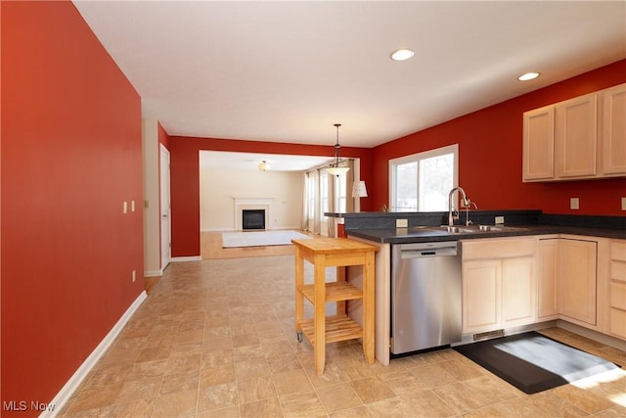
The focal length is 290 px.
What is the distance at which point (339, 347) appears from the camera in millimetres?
2396

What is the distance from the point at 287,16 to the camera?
2.09 meters

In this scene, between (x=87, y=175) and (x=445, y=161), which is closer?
(x=87, y=175)

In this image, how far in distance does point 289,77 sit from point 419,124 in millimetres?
2943

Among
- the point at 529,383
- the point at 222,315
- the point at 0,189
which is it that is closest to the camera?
the point at 0,189

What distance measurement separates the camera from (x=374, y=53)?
2.63 metres

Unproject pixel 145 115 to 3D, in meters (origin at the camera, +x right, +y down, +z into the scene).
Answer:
(-2.54, -1.42, 4.40)

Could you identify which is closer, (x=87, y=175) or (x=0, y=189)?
(x=0, y=189)

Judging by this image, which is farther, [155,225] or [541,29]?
[155,225]

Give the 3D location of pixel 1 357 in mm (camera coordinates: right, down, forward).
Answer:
(-1344, 642, 1255)

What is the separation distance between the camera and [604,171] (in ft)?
8.43

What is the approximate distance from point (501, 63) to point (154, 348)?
4.06m

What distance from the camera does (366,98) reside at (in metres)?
3.81

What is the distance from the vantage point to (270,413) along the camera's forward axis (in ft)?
5.33

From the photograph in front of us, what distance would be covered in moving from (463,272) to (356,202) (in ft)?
16.3

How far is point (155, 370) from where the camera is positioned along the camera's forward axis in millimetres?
2041

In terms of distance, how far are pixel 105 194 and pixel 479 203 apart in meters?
4.61

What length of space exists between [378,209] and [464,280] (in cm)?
478

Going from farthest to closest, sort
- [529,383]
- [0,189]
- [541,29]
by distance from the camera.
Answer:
[541,29]
[529,383]
[0,189]

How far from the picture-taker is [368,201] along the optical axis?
7.30m

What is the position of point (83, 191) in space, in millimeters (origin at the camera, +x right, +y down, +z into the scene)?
(-1621, -124, 2055)

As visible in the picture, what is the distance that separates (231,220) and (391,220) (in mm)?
9918

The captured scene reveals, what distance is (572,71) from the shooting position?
119 inches
